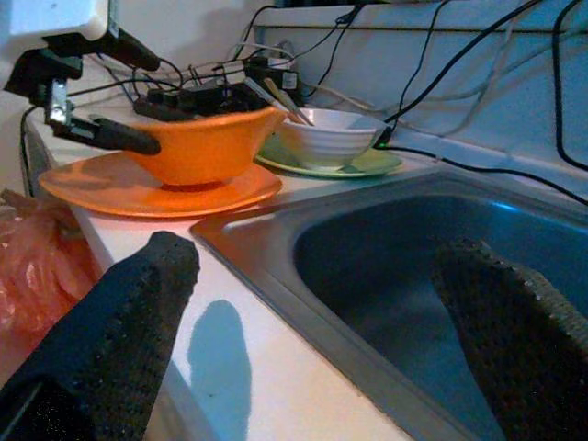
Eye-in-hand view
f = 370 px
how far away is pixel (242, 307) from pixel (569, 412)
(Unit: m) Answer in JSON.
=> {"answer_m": 0.187}
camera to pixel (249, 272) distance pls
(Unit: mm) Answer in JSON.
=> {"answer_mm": 265}
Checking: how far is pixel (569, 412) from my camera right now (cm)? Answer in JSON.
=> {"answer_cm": 6.1}
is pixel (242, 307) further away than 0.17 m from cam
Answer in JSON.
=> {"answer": true}
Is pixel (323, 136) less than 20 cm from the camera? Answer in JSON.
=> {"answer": false}
